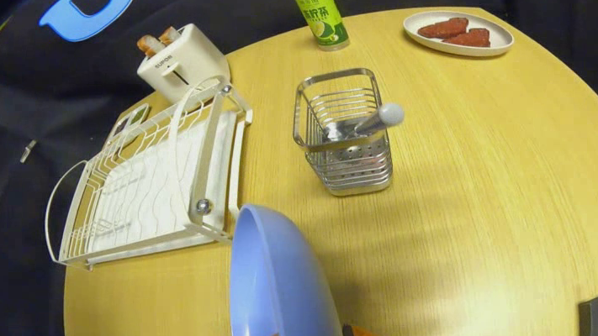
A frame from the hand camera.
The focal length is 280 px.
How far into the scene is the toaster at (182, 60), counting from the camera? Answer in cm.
approximately 42.1 centimetres

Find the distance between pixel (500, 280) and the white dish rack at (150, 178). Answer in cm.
approximately 50.8 centimetres

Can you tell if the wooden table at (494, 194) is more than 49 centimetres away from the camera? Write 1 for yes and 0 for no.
0

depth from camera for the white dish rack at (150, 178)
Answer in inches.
approximately 16.9 inches

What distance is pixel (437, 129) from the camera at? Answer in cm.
approximately 27.8 centimetres

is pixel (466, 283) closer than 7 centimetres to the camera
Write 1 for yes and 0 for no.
0

